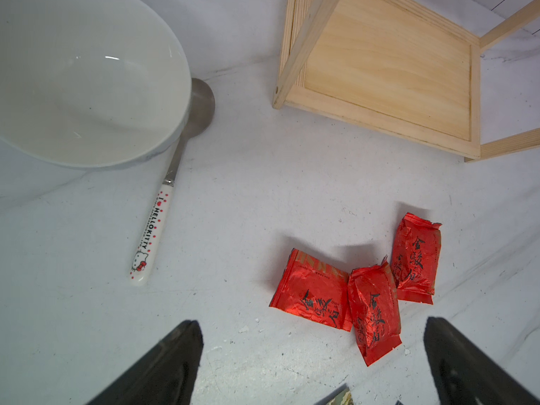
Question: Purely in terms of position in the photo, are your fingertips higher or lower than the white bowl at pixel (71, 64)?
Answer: lower

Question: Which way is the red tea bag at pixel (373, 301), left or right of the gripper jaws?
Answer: right

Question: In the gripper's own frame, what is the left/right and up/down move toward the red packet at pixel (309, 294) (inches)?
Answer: right by 0.2in, down by 4.0in

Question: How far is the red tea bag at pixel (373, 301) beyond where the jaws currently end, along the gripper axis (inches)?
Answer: around 4.3in

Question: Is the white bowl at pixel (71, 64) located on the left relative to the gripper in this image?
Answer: yes

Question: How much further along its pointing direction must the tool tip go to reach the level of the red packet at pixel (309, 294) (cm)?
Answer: around 10.5cm

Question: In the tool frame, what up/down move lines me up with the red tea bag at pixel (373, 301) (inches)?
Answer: down by 4.6in

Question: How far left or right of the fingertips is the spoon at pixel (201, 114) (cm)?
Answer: left by 9.6cm

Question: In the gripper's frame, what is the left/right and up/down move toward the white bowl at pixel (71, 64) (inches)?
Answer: left by 7.1in, up by 3.5in

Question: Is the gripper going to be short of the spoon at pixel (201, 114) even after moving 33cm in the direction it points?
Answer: no

